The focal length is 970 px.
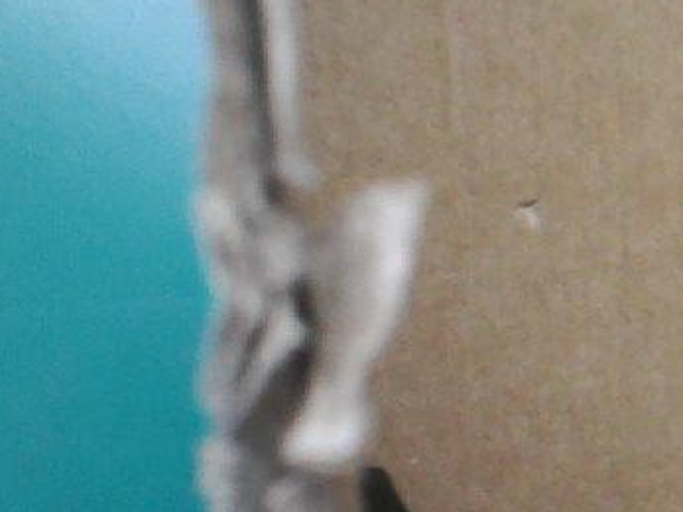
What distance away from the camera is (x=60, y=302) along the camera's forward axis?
13.05 inches

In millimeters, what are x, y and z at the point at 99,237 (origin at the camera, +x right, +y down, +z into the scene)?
(-81, -6, 326)

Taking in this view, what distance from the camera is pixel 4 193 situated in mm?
340

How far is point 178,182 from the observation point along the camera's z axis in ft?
1.038

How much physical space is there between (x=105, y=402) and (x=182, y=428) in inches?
1.19

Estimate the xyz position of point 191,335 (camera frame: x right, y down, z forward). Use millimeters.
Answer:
(-48, 26, 313)

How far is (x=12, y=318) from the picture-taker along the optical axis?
1.111 ft

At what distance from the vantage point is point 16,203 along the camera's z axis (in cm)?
33.9

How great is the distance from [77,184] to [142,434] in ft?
0.287

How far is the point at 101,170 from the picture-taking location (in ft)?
1.072

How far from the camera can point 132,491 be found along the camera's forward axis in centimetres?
32.0

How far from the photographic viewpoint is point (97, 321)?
1.070 feet

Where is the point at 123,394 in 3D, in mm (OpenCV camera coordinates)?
(-73, 46, 322)

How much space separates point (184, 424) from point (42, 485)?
0.200 ft

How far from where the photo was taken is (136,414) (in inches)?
12.60
